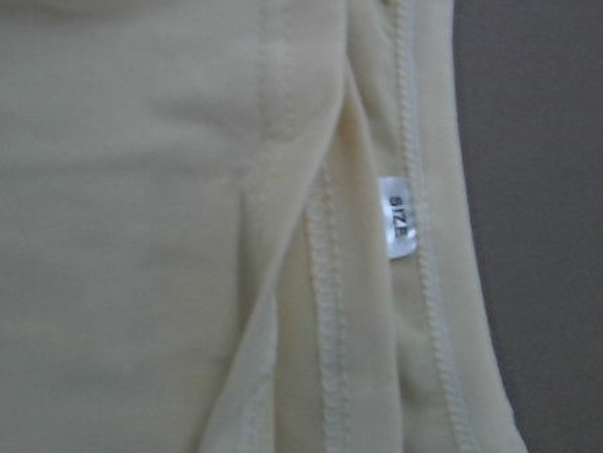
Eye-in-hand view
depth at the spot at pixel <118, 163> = 145 mm.
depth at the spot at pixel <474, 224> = 167 mm.
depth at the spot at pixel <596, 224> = 172 mm.
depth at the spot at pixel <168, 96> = 146 mm.
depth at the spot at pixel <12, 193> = 141 mm.
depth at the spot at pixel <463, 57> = 167 mm.
